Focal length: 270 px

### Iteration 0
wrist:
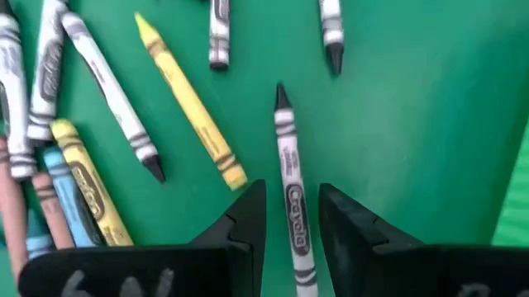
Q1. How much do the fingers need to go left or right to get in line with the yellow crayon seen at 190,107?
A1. left: 44 millimeters


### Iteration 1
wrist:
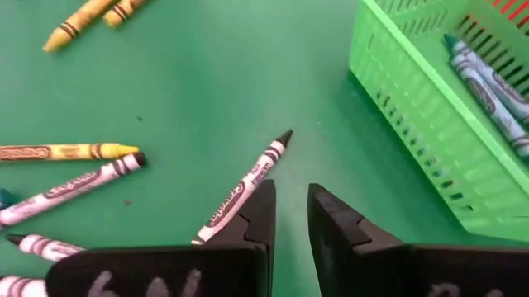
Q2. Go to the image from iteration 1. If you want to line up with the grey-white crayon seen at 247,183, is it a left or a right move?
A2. left


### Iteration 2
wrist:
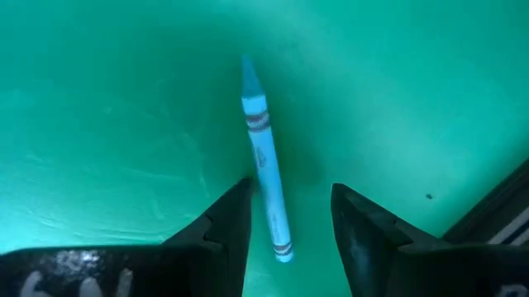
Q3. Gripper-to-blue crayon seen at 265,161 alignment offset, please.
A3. left: 11 millimeters and up: 13 millimeters


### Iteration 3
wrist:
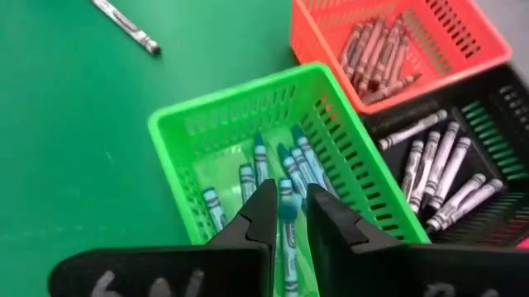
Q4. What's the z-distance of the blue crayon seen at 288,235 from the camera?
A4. 193 millimeters

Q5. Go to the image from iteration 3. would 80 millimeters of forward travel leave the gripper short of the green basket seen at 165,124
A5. no

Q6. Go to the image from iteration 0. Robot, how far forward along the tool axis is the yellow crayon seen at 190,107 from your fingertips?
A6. 19 millimeters

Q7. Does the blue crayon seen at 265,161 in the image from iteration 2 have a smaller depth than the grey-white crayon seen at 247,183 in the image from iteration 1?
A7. yes

